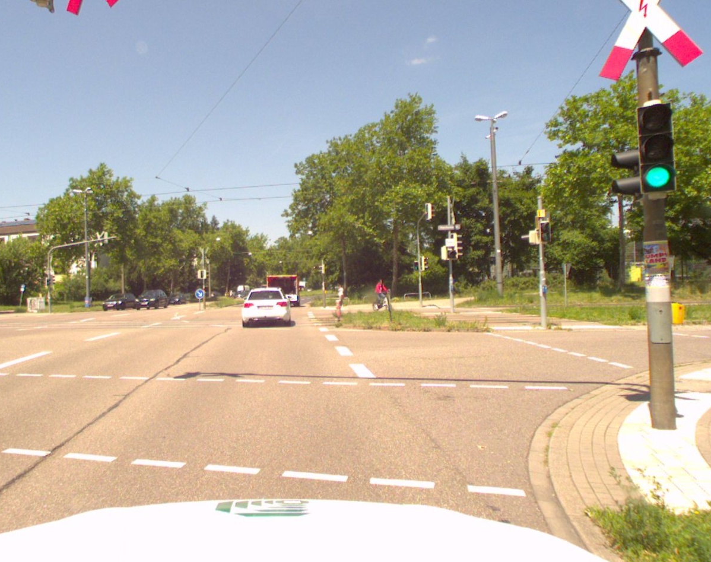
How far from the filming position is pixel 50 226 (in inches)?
2089

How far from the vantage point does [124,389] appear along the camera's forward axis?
808 centimetres

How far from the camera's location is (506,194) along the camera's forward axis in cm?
4609

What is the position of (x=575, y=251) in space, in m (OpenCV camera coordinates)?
(15.78, -2.12, 46.34)

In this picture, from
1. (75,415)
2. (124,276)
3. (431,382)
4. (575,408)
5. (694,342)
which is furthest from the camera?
(124,276)

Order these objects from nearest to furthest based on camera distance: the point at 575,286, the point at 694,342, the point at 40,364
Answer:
the point at 40,364
the point at 694,342
the point at 575,286

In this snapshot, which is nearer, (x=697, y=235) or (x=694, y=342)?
(x=694, y=342)

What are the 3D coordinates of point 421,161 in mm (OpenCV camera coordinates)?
(4231, -8203, 41673)

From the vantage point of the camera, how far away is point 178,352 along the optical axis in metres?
12.5

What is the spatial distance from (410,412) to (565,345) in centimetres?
704

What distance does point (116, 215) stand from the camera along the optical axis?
174 feet

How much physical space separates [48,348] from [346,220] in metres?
31.3

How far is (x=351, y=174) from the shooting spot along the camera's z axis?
44.6 metres

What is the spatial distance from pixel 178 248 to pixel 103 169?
2253 centimetres

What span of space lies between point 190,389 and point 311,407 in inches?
82.5

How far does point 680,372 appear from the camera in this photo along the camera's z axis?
920 cm

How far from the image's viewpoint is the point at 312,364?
416 inches

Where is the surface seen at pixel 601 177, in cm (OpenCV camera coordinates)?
(1341, -574, 3537)

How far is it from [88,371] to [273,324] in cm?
1191

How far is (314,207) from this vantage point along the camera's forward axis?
2014 inches

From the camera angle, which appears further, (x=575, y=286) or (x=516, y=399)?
(x=575, y=286)

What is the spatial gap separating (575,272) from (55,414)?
45.0 meters

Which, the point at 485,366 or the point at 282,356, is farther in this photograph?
the point at 282,356
